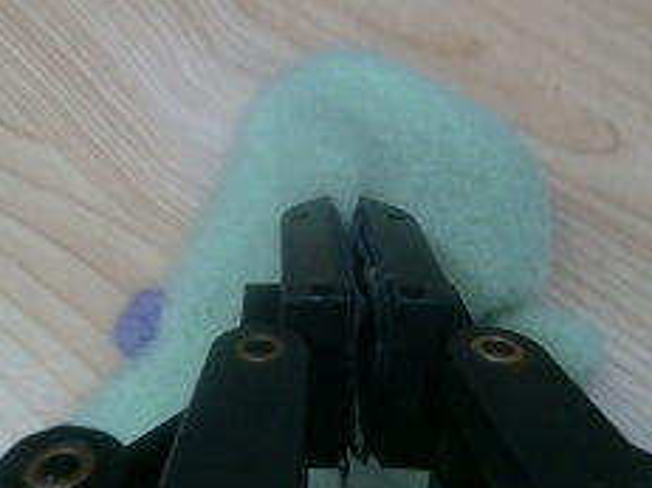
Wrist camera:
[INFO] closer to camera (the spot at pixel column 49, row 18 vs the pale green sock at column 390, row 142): pale green sock at column 390, row 142
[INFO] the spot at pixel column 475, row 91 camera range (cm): 15.8
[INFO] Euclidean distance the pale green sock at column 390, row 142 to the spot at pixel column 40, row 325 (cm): 8.4
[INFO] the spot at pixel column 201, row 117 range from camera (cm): 15.1
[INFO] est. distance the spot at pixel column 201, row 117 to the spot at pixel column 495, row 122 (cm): 7.3
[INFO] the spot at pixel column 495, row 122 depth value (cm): 15.4
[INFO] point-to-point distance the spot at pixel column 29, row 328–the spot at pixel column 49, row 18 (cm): 8.7
